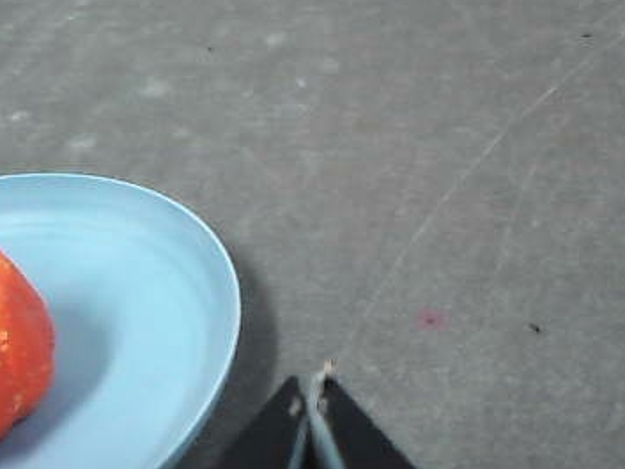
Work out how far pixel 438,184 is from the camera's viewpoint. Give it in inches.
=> 14.3 in
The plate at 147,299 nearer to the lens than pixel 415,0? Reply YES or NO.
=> YES
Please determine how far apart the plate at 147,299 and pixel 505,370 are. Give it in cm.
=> 13.7 cm
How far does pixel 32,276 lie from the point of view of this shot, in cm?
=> 32.8 cm
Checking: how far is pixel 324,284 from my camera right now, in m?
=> 0.316 m
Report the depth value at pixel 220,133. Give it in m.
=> 0.416 m
